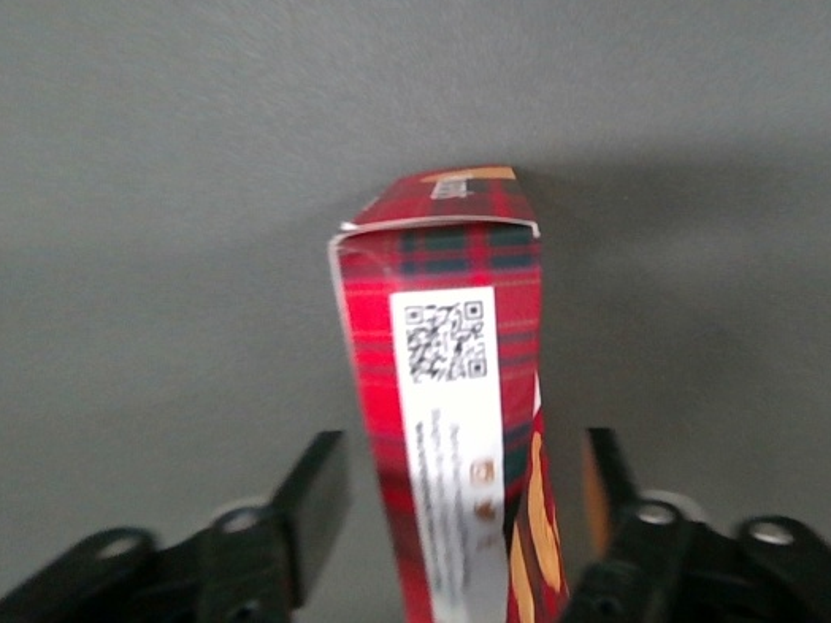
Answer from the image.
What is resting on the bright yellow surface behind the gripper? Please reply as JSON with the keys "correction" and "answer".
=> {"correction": "The surface is grey, not bright yellow.", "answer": "a carton with a plaid pattern"}
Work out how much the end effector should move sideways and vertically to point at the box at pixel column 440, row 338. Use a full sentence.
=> Lining up the fingers on the box at pixel column 440, row 338 means moving them 0.0 cm left and 4.3 cm up.
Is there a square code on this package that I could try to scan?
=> Yes, there is a QR code printed on the white panel.
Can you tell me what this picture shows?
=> A red tartan-patterned box with a white label panel is seen against a plain grey surface, with two dark gripper fingers reaching in from the bottom corners.
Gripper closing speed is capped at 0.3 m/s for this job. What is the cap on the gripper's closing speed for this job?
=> 0.3 m/s
